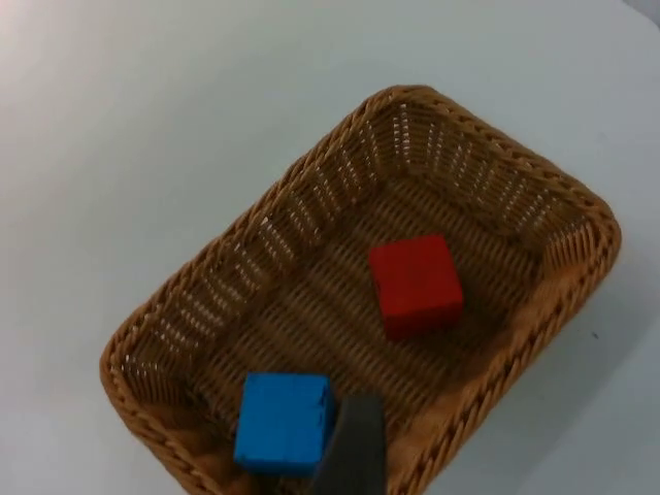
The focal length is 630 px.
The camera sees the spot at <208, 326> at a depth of 42.2 cm.
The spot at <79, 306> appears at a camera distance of 46.2 cm.
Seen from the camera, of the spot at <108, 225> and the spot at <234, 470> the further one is the spot at <108, 225>.
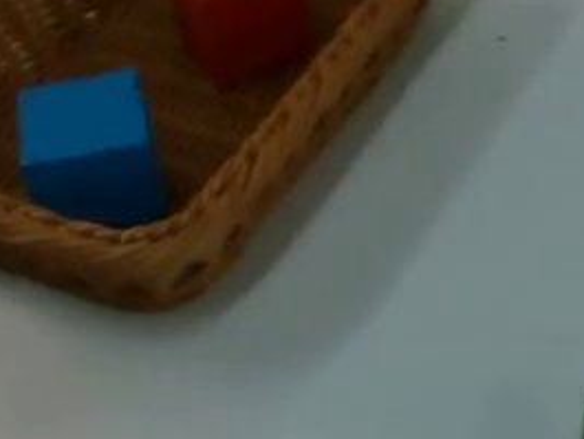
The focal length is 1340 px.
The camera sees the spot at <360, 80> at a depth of 59.6 cm.
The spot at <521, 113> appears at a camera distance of 60.3 cm.
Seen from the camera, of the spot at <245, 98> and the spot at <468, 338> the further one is the spot at <245, 98>.
